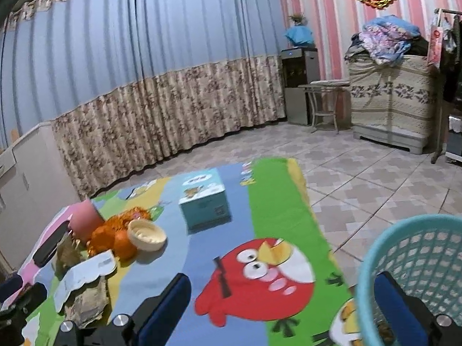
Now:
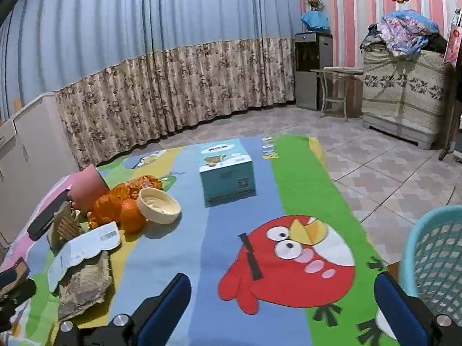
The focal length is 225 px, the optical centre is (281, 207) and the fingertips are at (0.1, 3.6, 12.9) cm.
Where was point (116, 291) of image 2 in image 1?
[112, 309]
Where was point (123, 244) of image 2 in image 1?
[118, 269]
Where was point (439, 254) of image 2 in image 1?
[414, 263]
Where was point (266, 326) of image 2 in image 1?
[231, 337]
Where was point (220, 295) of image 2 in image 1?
[196, 311]
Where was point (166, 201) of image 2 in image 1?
[153, 231]
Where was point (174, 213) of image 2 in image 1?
[161, 240]
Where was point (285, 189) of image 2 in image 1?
[258, 214]
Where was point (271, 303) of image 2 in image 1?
[237, 317]
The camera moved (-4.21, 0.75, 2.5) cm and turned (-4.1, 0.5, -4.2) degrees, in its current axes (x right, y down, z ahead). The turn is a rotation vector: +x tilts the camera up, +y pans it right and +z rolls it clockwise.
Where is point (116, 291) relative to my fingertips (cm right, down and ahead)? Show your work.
In image 1: (112, 309)
Lens distortion: too large to triangulate
Estimated depth ≈ 17.4 cm
Right of the camera ≈ -17.0 cm
Down from the camera ≈ 8.7 cm
Offset = (right, down, depth) - fingertips = (-17.0, 8.7, 17.4) - (0.1, 3.6, 12.9) = (-17.1, 5.1, 4.5) cm
Between the fingers? no
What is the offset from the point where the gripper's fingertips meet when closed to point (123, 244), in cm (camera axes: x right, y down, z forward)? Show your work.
In image 1: (118, 269)
Lens distortion: too large to triangulate
Estimated depth ≈ 22.9 cm
Right of the camera ≈ -19.9 cm
Down from the camera ≈ 4.6 cm
Offset = (right, down, depth) - fingertips = (-19.9, 4.6, 22.9) - (0.1, 3.6, 12.9) = (-20.0, 1.0, 10.0) cm
Between the fingers? no
